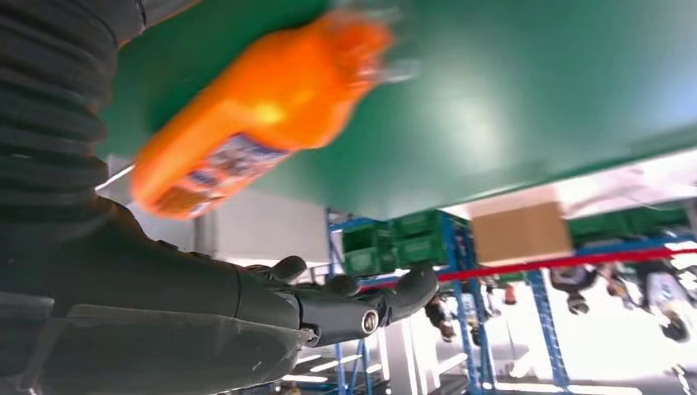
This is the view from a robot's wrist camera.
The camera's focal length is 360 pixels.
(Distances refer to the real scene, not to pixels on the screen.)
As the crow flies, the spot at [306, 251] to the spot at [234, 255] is 0.38m.
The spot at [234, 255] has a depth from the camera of 1.26m.
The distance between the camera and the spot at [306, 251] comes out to 1.56m.
